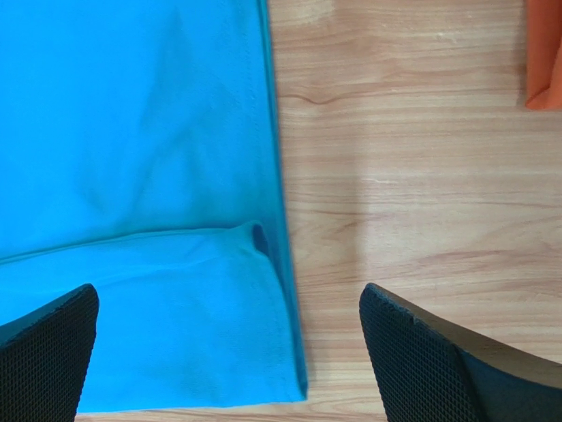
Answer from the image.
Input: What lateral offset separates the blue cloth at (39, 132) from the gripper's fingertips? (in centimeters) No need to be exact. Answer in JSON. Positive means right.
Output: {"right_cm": -11}
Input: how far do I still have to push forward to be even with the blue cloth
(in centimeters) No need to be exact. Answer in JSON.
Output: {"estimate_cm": 13}
